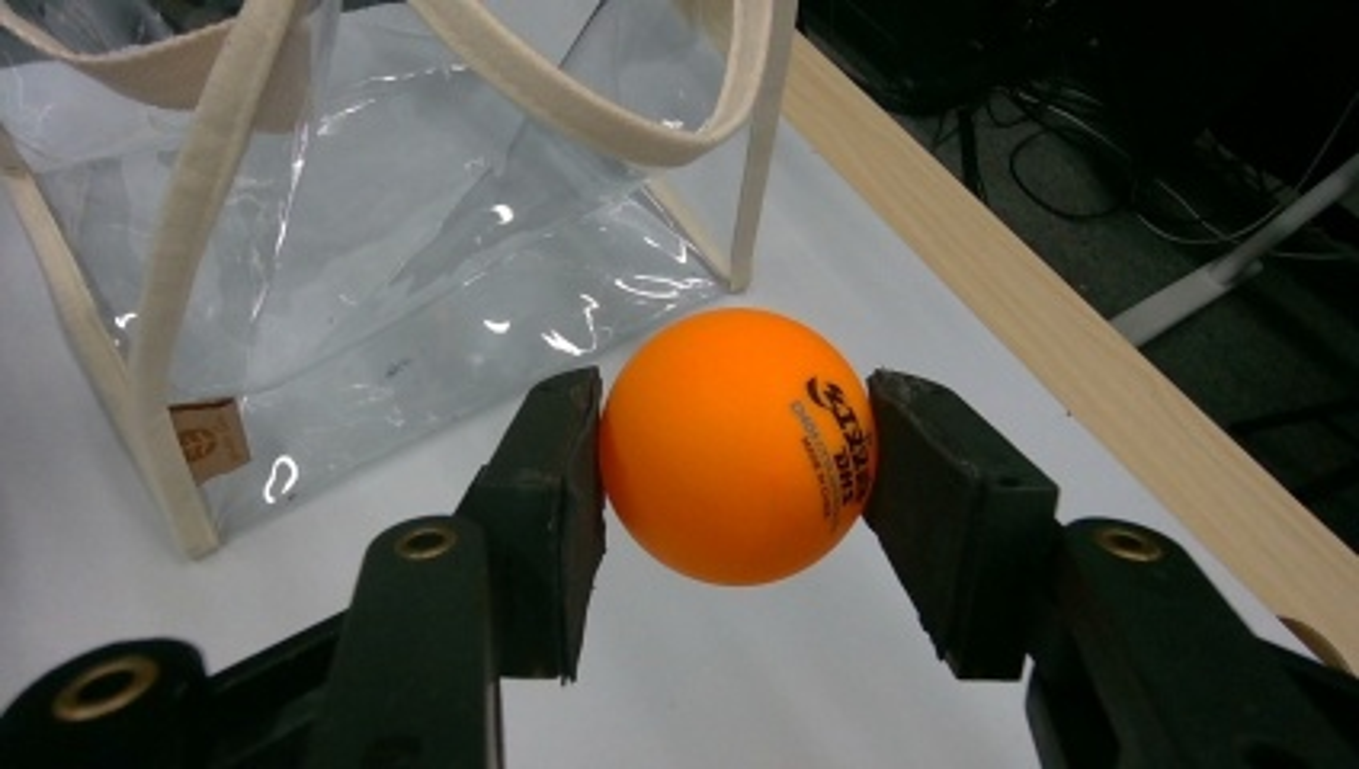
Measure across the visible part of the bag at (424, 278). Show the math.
Actual span: about 28.8 cm
Edges: (49, 278), (748, 278)
Apparent span = 748 - 49 = 699 px
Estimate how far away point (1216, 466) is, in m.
0.361
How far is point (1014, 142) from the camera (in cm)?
155.6
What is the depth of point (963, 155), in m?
1.491
